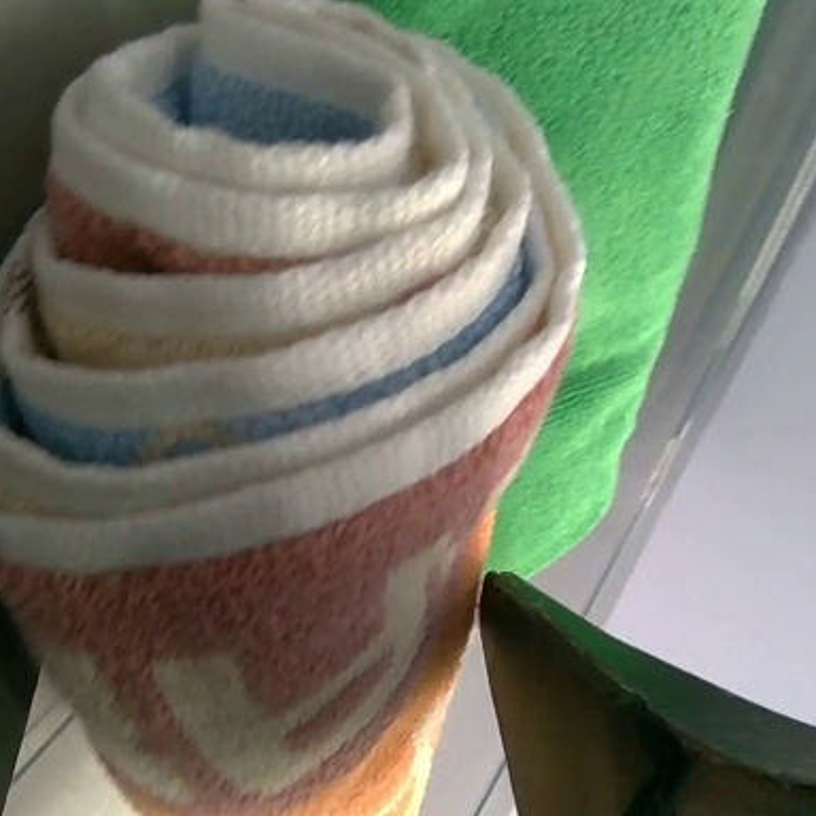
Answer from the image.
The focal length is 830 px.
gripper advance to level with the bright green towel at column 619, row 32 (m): 0.044
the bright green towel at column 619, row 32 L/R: right
